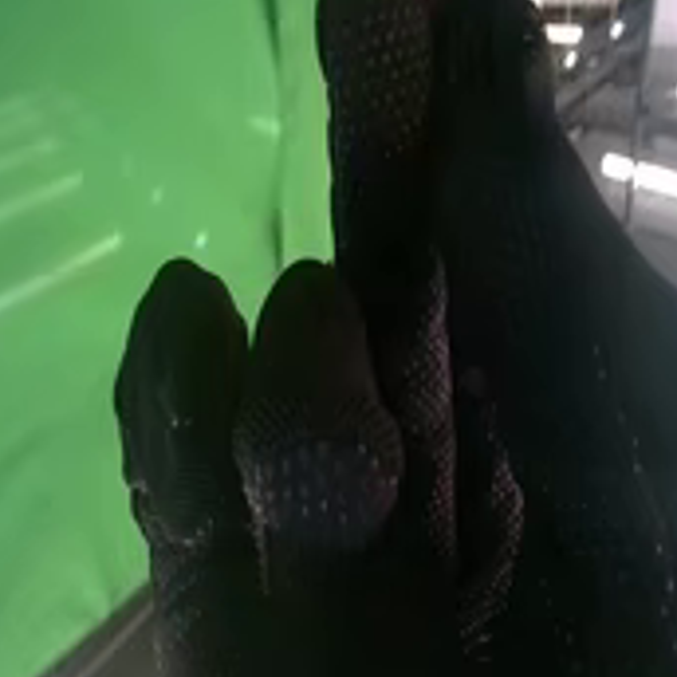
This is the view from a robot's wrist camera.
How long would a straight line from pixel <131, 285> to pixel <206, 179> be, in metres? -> 0.222
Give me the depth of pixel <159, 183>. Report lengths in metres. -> 1.048
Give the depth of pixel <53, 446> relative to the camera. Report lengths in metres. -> 1.059
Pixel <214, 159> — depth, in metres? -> 1.108
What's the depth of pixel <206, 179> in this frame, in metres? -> 1.111
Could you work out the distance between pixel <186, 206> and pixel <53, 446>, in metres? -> 0.430
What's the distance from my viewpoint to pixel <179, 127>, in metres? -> 1.042
